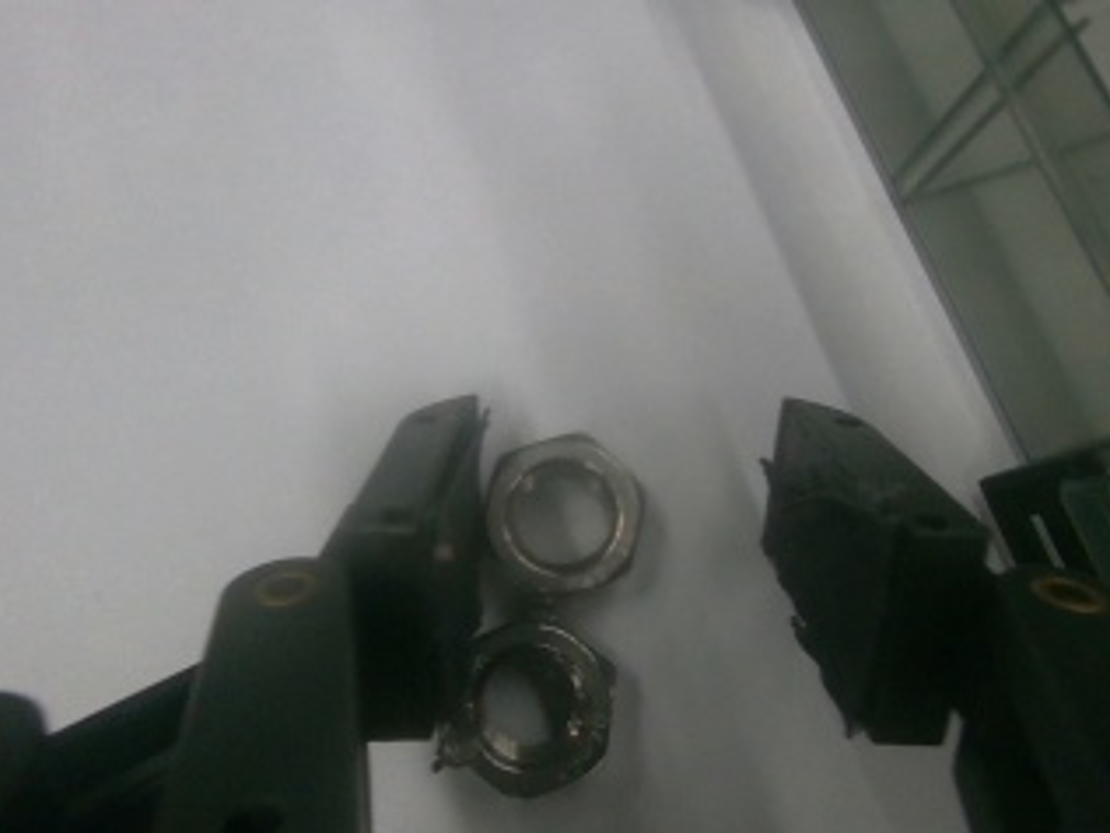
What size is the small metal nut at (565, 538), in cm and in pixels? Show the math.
Real span ~ 2.1 cm
Edges: (565, 439), (565, 593)
Apparent span = 593 - 439 = 154 px
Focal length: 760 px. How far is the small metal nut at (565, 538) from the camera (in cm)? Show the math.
Distance = focal length * real span / apparent span = 760 * 2.1 / 154 = 10.4 cm
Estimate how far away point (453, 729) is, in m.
0.099
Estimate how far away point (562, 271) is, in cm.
12.1
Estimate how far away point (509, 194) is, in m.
0.124
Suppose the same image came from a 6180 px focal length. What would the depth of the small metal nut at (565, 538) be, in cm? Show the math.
Distance = focal length * real span / apparent span = 6180 * 2.1 / 154 = 84.3 cm
